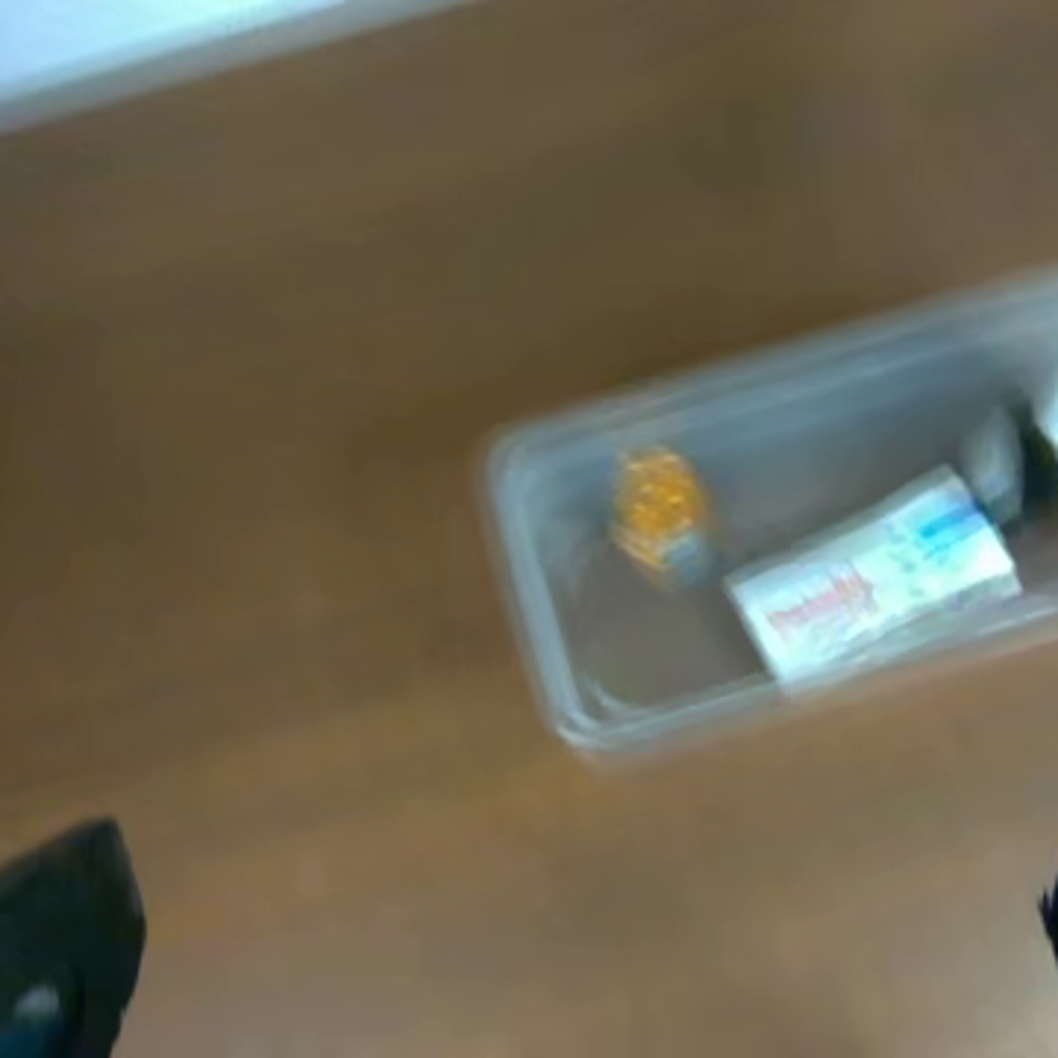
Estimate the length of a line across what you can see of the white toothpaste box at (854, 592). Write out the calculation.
Actual size ≈ 12.5 cm
Edges: (755, 642), (992, 524)
Apparent size = √((992 − 755)² + (642 − 524)²) = 265 px
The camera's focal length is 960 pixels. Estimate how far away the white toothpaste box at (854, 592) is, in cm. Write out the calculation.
Depth = focal length × actual size ÷ apparent size = 960 × 12.5 ÷ 265 = 45.3 cm
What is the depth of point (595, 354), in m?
0.526
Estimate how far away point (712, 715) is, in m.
0.462
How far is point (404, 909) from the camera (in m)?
0.439
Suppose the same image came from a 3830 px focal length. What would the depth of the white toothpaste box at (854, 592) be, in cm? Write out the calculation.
Depth = focal length × actual size ÷ apparent size = 3830 × 12.5 ÷ 265 = 180.7 cm
